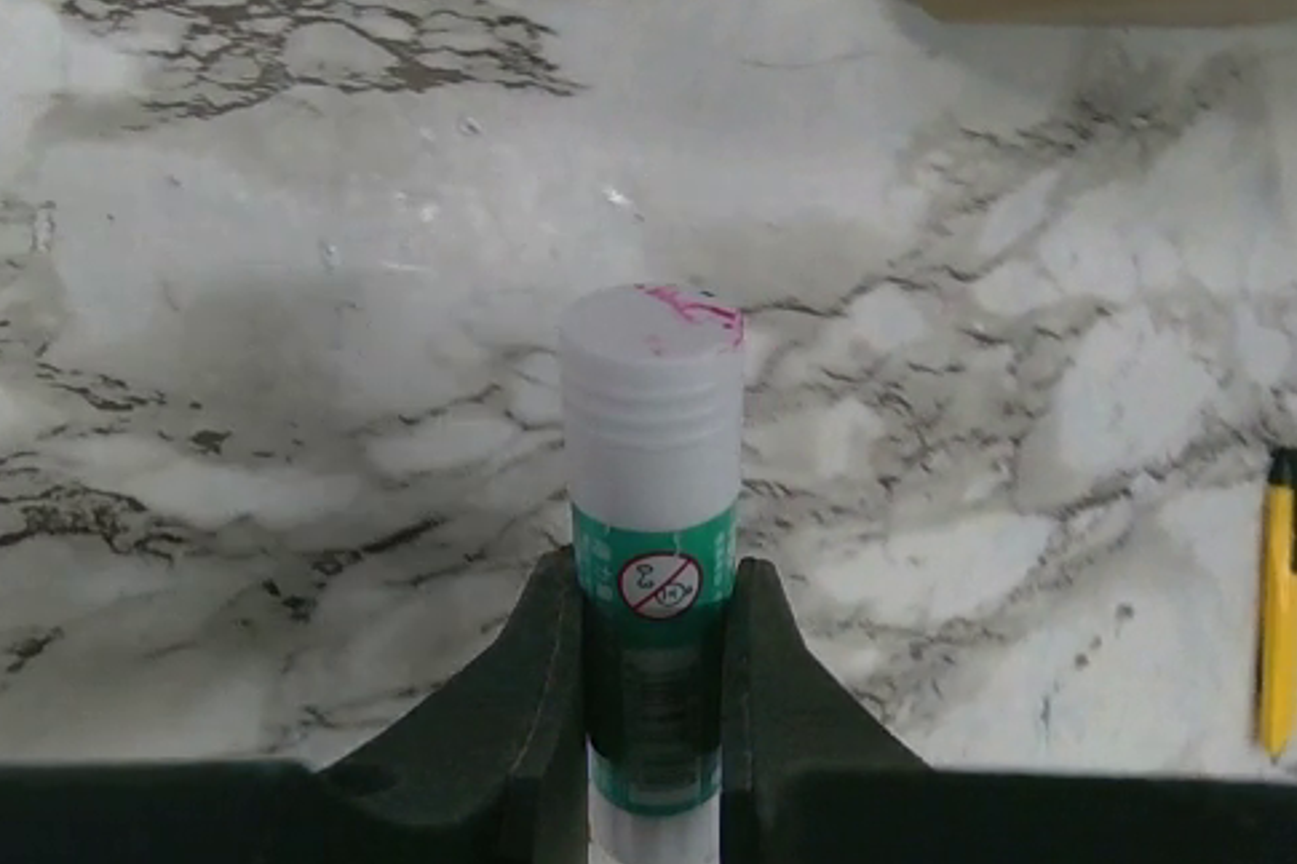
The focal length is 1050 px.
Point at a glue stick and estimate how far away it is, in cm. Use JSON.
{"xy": [651, 354], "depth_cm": 10.8}
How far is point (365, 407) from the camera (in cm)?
16.1
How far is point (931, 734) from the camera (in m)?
0.253
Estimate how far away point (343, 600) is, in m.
0.165
